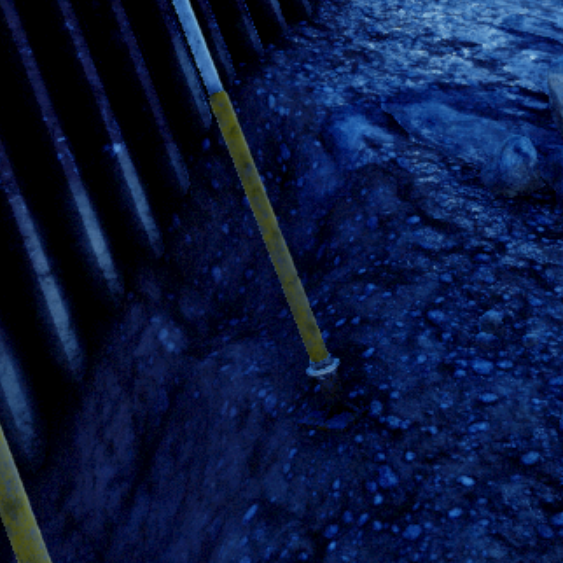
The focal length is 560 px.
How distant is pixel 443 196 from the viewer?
13.1 feet

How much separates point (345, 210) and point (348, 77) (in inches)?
71.2

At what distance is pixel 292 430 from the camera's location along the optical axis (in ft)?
9.98

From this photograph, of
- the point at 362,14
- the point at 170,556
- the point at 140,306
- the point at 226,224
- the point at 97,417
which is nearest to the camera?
the point at 170,556

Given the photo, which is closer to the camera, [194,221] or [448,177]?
[448,177]

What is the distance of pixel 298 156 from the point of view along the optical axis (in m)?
4.86

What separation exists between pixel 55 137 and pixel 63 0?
1291 millimetres

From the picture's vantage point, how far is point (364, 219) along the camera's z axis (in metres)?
4.11

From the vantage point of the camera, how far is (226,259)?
182 inches

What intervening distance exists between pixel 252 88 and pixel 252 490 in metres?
3.82

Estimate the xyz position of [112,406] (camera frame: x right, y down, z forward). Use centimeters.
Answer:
(-123, 88, 409)

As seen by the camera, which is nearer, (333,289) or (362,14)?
(333,289)

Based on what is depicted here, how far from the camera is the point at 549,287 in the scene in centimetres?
313

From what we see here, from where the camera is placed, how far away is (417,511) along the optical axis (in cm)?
234

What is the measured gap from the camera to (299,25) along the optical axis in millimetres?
6189

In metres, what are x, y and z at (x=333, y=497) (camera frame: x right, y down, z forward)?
(0.20, 0.90, 2.58)

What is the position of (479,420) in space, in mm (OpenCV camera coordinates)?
(820, 562, 2579)

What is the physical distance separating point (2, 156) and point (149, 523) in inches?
110

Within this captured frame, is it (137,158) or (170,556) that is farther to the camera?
(137,158)

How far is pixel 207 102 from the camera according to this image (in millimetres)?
5399

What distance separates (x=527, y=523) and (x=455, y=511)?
242mm

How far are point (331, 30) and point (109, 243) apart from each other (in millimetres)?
3515

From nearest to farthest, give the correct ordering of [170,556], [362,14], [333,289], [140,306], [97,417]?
1. [170,556]
2. [333,289]
3. [97,417]
4. [140,306]
5. [362,14]
